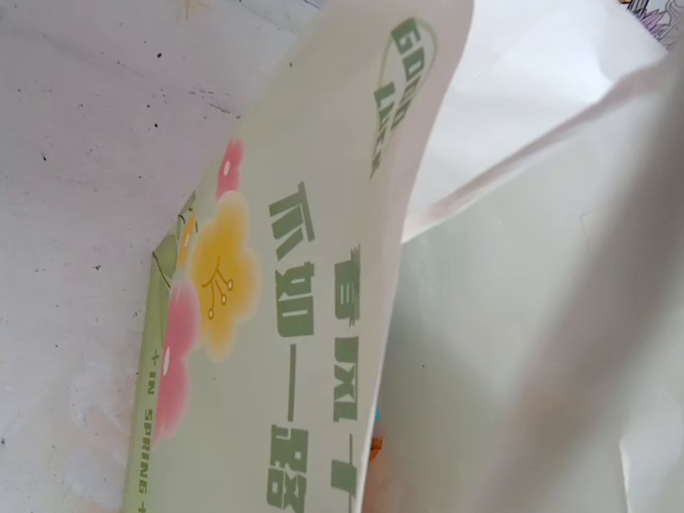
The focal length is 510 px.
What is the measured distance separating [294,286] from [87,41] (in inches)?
11.70

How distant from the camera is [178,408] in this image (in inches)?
7.30

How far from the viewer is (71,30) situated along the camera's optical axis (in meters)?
0.34

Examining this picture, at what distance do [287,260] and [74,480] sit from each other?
0.722 feet

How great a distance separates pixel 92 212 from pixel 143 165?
1.79 inches

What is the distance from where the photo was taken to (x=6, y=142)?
0.30m

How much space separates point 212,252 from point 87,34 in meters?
0.25

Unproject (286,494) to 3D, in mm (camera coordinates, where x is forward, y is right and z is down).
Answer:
(113, -12, 50)

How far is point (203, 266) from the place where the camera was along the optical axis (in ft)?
0.58

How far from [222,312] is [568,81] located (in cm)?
11.6

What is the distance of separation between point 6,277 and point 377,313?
262 millimetres

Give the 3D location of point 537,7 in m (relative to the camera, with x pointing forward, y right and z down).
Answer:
(0.117, 0.043, -0.051)

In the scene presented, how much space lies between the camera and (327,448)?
4.07 inches

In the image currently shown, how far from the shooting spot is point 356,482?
94 millimetres

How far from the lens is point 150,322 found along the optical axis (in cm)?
30.3

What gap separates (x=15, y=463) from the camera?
25.9 cm

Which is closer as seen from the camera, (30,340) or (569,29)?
(569,29)

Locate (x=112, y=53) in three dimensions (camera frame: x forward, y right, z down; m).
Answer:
(0.349, -0.150, -0.123)

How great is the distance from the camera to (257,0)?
429 mm
